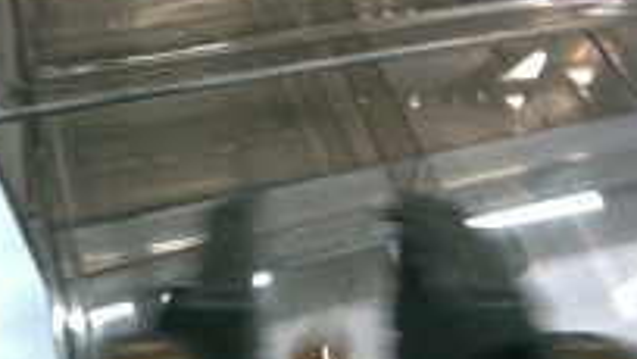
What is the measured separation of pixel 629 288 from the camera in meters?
0.230

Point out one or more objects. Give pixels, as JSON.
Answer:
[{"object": "box", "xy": [416, 88]}]

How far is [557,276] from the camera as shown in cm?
23.0

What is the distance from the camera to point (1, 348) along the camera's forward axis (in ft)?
0.634

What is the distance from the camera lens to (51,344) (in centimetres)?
19.4

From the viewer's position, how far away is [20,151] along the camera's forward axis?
0.390ft

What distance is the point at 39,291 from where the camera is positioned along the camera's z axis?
8.08 inches

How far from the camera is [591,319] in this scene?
8.68 inches

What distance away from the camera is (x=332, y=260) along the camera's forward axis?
21.5 cm
